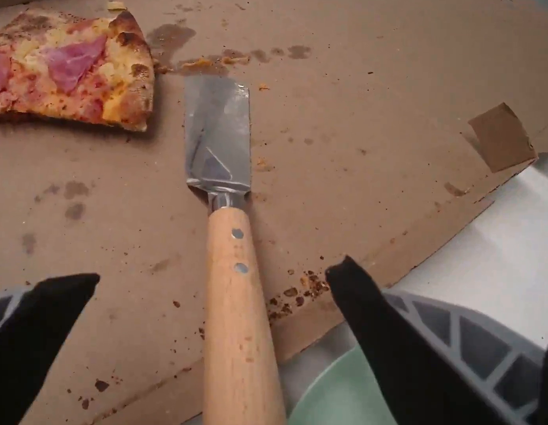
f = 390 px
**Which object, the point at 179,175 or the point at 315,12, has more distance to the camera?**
The point at 315,12.

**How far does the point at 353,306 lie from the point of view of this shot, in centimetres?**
10.0 cm.

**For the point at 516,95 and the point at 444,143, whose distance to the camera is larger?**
The point at 516,95.

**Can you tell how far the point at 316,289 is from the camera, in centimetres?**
21.5 cm.

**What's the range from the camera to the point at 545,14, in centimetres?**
57.9 cm.

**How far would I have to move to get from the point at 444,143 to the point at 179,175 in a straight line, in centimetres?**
22.2 cm.

